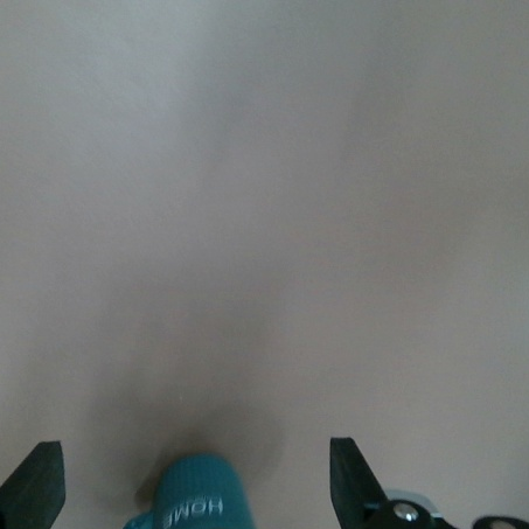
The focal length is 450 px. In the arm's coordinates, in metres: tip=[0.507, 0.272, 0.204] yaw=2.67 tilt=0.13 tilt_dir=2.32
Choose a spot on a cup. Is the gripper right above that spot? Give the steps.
Cup: at (199, 520)
Where the gripper would land: (181, 318)
Error right in the image ≈ 0.005 m
Error up in the image ≈ -0.111 m
Image right, in the arm's axes = (cos(yaw), sin(yaw)) = (cos(2.67), sin(2.67)) = (-0.891, 0.454)
Image up, in the arm's axes = (-sin(yaw), cos(yaw)) = (-0.454, -0.891)
Move = error right · image right + error up · image up = 0.005 · (-0.891, 0.454) + (-0.111) · (-0.454, -0.891) = (0.046, 0.101) m
Target = tip + move = (0.507, 0.272) + (0.046, 0.101) = (0.553, 0.373) m
Length of the move = √(0.046² + 0.101²) = 0.111 m
Lined up (within 0.02 m)? 0.111 ≥ 0.02, so no
